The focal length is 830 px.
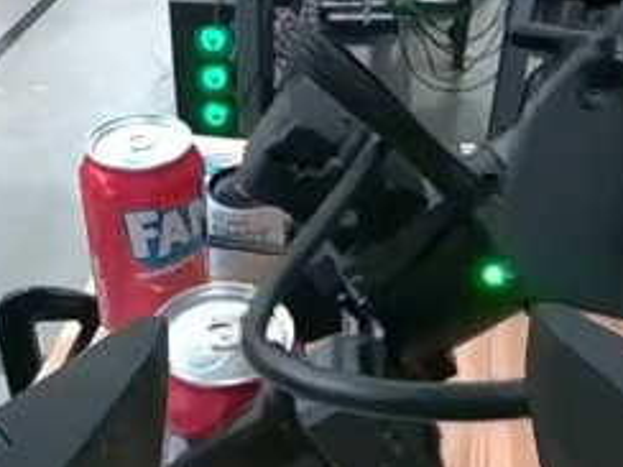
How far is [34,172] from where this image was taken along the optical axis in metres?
2.423

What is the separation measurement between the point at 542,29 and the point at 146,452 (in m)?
0.201

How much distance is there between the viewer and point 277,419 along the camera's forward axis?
0.282 metres

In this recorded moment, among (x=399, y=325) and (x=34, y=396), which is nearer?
(x=34, y=396)

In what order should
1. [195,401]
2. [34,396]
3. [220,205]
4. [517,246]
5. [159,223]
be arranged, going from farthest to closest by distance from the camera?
[220,205] > [159,223] > [195,401] > [517,246] > [34,396]

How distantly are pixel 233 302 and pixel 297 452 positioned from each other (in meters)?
0.116

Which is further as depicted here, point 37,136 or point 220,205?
point 37,136

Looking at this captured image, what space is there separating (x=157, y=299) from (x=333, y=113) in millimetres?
208

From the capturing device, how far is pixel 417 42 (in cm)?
294.6

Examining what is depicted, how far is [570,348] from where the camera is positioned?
0.093 m

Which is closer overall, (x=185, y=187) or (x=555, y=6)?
(x=555, y=6)

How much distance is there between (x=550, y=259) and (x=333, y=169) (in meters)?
0.092

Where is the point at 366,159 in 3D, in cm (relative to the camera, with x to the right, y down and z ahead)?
(1.7, -2.4, 26.8)

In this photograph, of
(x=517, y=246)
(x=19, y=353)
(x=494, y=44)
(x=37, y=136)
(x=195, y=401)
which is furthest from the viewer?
(x=494, y=44)

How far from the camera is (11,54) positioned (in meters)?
3.027

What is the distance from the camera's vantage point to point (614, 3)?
26.7cm

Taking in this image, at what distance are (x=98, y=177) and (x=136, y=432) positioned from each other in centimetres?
33.4

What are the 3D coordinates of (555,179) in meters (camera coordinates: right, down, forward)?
(0.057, -0.013, 0.200)

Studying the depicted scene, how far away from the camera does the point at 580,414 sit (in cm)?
9.1

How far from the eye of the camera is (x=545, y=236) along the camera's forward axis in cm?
20.2

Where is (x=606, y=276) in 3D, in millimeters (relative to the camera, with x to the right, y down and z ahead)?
(69, 10, 199)

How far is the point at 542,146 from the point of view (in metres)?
0.200

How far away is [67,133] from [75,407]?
2644 mm
